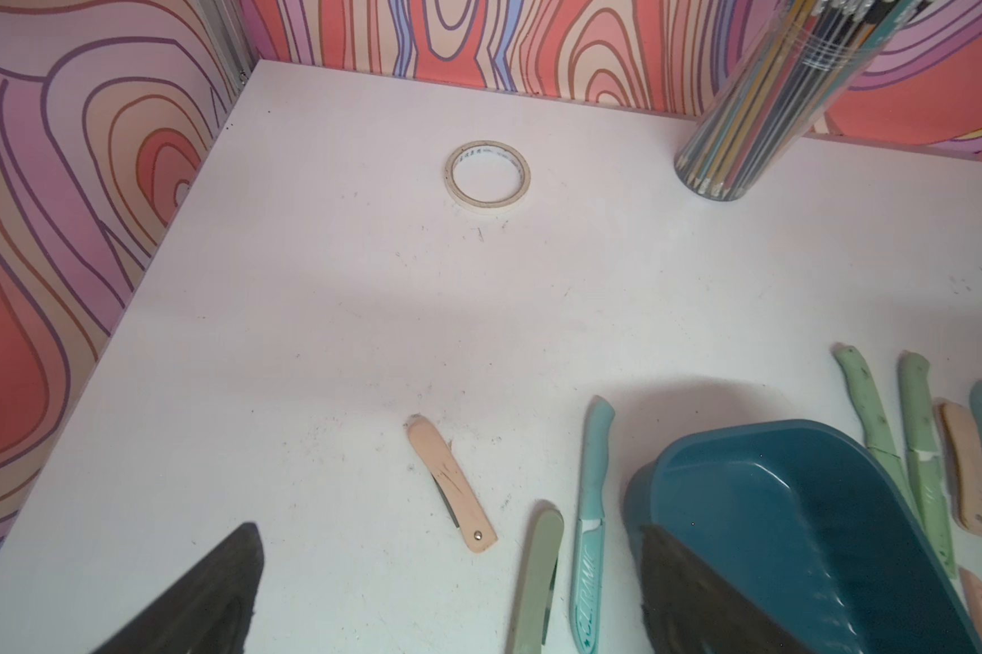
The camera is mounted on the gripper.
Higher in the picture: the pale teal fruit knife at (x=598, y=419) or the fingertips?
In the picture, the pale teal fruit knife at (x=598, y=419) appears higher than the fingertips.

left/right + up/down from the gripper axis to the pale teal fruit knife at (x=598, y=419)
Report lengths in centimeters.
Shift 12.3 cm right and 10.7 cm down.

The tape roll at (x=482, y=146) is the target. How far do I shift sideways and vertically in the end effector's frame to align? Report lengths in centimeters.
The gripper should go 4.2 cm right and 7.0 cm up.

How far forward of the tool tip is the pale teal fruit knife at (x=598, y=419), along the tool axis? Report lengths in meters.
0.176 m more.

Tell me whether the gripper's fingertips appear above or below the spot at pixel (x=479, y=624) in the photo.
In the photo, the gripper's fingertips are above the spot at pixel (x=479, y=624).

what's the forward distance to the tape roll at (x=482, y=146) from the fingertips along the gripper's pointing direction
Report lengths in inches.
Looks like 15.6 in.

